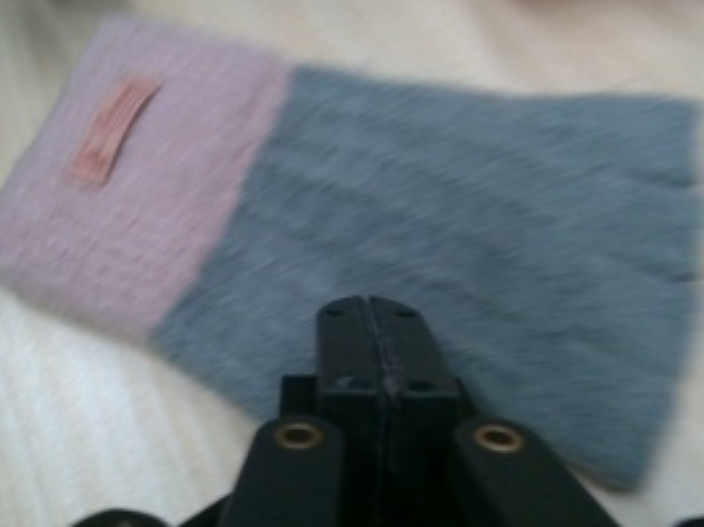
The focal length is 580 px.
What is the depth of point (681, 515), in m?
0.115
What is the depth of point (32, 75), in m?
0.165
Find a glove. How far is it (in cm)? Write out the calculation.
Location: (462, 193)
Endpoints: (10, 175), (695, 302)
Span in the image = √((695 - 10)² + (302 - 175)²) = 697 px
True span ≈ 15.7 cm
Depth = focal length · true span / span in the image = 580 · 15.7 / 697 = 13.1 cm
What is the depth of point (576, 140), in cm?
13.6
